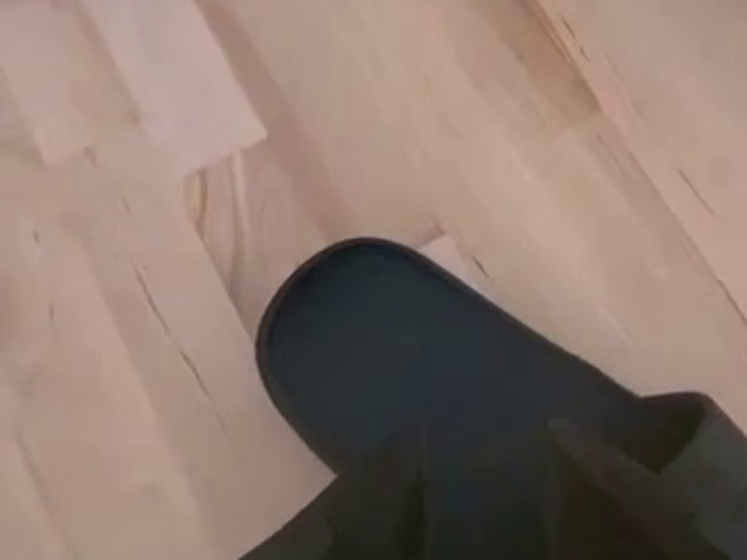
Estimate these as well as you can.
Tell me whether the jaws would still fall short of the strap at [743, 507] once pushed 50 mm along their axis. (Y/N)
Y.
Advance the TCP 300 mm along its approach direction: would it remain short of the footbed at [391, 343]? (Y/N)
N.
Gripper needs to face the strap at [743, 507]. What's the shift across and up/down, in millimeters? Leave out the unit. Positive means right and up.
(82, -65)
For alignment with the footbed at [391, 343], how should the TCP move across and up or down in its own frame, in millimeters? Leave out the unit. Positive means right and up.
(-25, -37)
